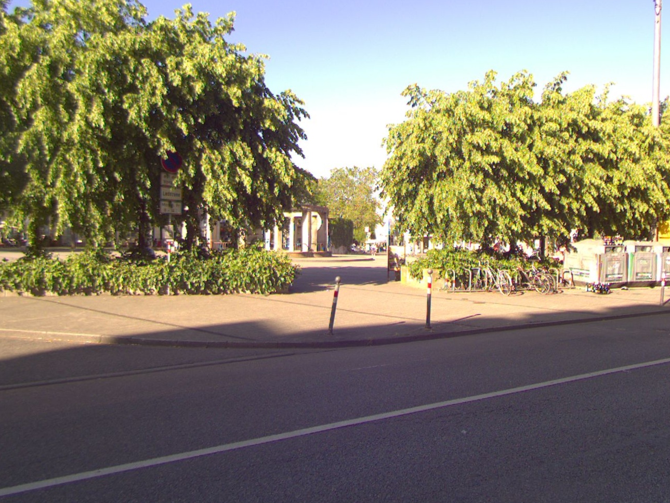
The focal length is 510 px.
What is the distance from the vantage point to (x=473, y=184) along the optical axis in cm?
1554

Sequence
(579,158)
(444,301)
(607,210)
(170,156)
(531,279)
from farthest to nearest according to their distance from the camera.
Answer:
(607,210), (579,158), (531,279), (170,156), (444,301)

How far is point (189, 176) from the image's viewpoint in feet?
52.5

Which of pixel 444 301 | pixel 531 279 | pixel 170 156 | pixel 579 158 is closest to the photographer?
pixel 444 301

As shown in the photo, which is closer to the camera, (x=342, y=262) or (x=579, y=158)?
(x=579, y=158)

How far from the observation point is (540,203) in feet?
53.3

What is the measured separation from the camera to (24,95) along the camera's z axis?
11.5m

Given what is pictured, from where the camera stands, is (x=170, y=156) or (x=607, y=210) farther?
(x=607, y=210)

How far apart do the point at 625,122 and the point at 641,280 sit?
555 cm

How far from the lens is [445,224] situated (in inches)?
663

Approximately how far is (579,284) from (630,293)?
7.19ft

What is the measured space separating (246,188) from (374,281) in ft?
19.5

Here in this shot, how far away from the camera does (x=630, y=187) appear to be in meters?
18.5

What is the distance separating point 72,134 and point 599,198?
18997 millimetres

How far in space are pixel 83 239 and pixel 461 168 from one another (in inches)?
416

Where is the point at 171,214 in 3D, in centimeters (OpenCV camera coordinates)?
(-443, -98, 1418)

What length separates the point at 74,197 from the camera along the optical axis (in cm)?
1244

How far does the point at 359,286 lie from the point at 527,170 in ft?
21.3

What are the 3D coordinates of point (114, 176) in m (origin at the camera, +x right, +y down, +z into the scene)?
(-5.33, -1.76, 12.65)

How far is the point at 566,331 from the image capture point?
350 inches

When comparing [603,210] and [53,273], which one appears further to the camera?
[603,210]

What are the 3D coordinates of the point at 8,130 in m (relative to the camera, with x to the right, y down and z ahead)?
(-7.63, -2.73, 12.30)

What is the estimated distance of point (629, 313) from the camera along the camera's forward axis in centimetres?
1168
